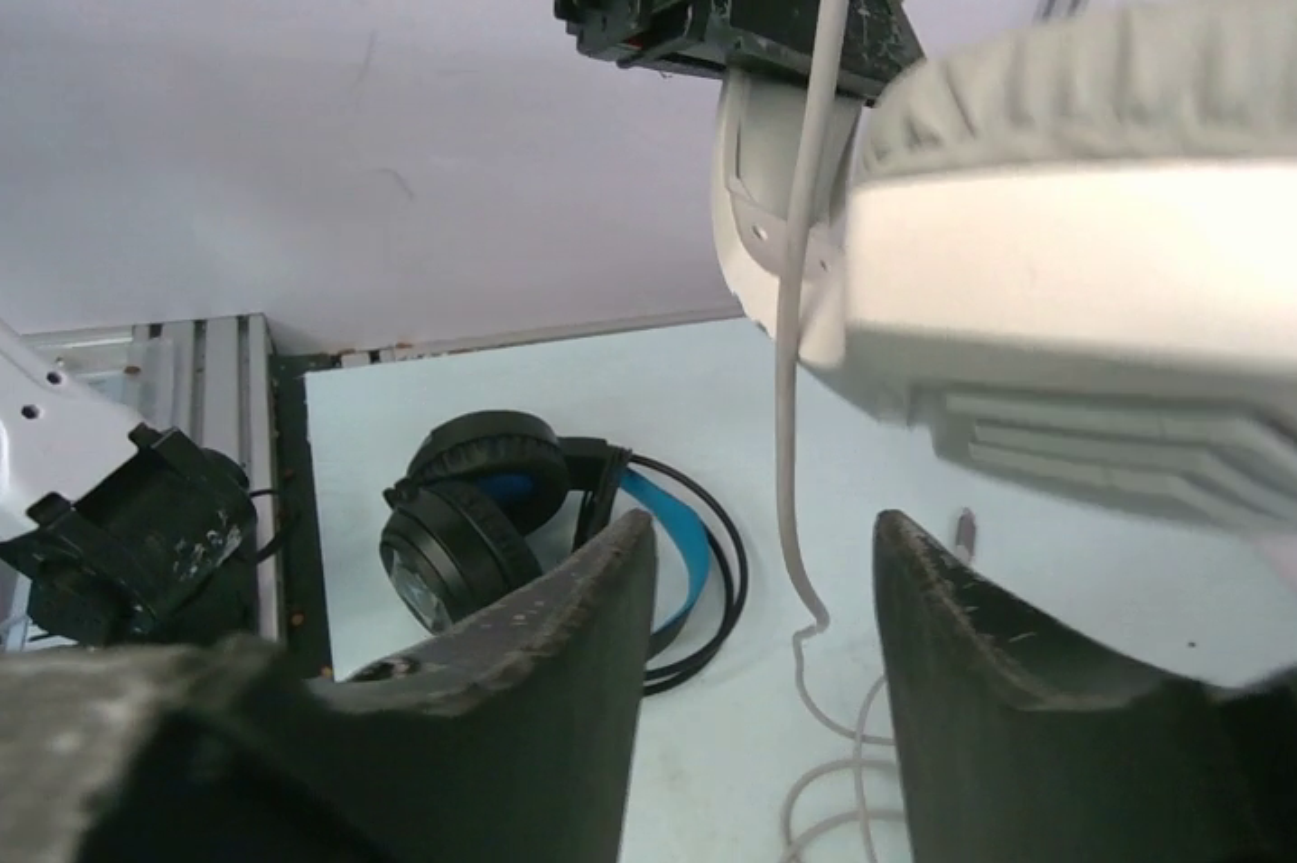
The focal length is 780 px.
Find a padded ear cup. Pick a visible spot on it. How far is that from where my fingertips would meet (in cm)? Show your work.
Where the fingertips would meet: pixel (761, 528), depth: about 14.9 cm
Padded ear cup: pixel (490, 450), depth: about 46.4 cm
Forward = object depth - fingertip depth = 46.4 - 14.9 = 31.5 cm
Right of the fingertips: about -16.3 cm
Down from the fingertips: about -0.8 cm
Total distance = sqrt(forward^2 + right^2 + down^2) = sqrt(31.5^2 + (-16.3)^2 + (-0.8)^2) = 35.5 cm
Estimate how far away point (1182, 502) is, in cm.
11.0
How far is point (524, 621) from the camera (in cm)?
9.2
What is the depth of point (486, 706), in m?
0.063
